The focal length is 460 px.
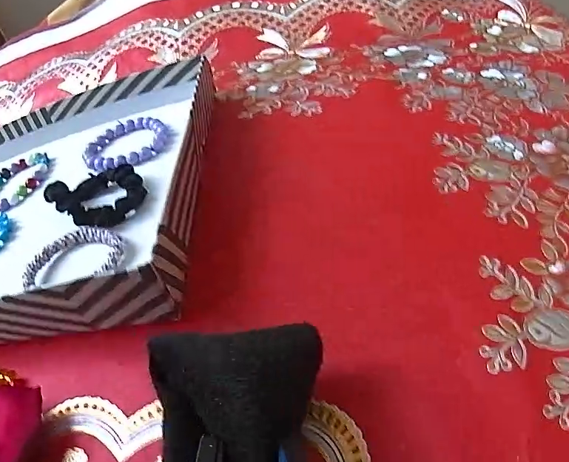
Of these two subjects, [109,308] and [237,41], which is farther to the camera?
[237,41]

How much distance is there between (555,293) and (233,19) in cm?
39.4

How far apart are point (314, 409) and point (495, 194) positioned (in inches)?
5.78

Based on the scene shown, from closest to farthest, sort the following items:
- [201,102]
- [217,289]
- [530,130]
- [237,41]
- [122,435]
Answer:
[122,435] < [217,289] < [530,130] < [201,102] < [237,41]

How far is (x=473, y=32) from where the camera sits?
0.373 metres

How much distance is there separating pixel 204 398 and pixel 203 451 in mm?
22

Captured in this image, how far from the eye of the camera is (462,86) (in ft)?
1.017

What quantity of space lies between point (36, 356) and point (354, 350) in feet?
0.505

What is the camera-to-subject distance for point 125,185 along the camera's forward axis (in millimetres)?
265

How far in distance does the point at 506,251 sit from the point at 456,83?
17.2cm

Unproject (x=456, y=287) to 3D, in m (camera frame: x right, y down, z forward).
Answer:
(0.073, 0.021, 0.184)

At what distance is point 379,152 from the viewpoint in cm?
26.1

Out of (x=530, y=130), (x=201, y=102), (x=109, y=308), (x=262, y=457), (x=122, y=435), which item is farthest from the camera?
(x=201, y=102)

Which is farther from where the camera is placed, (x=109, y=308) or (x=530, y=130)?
(x=530, y=130)

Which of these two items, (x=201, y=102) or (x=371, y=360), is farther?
(x=201, y=102)

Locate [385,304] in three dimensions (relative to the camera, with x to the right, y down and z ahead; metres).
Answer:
(0.042, 0.029, 0.184)

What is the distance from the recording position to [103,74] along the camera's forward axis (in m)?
0.440

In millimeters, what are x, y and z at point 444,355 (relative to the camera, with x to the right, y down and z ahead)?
(62, 45, 162)

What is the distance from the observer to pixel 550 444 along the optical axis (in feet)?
0.420

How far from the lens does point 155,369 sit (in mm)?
137

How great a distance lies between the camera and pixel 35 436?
0.161m

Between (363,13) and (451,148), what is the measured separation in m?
0.229

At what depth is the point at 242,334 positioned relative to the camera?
13.7cm
